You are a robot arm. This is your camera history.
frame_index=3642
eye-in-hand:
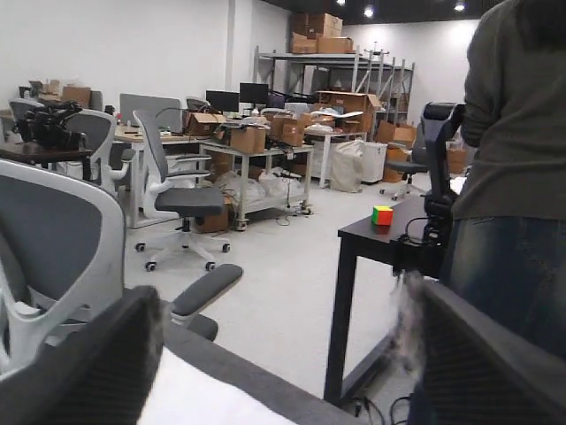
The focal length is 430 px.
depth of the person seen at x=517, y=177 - 95.6 cm
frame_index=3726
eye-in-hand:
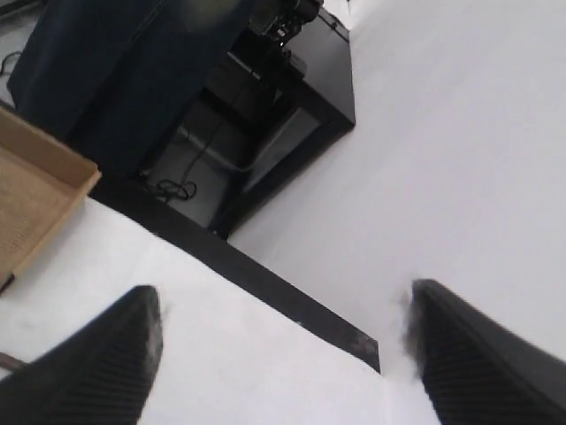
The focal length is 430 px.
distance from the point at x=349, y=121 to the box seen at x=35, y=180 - 97.1 cm
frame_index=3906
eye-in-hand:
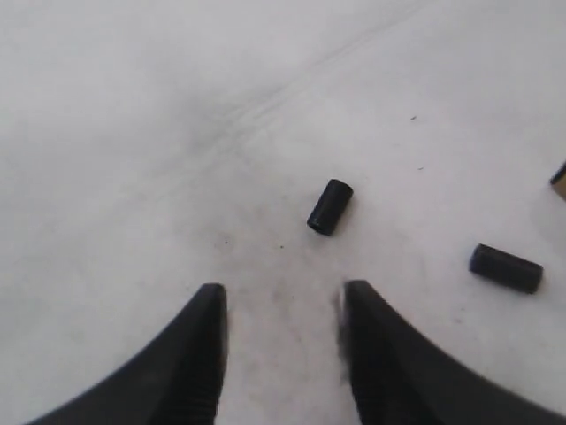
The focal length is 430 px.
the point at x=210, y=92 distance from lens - 35.1 cm
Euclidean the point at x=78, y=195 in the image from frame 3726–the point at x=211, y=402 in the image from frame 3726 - 23.8 cm
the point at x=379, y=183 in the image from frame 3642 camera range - 581.8 cm
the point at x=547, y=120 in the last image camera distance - 29.4 cm
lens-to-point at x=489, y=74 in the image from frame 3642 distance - 95.6 cm
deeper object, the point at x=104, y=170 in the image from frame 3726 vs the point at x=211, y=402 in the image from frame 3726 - The point at x=104, y=170 in the image from frame 3726
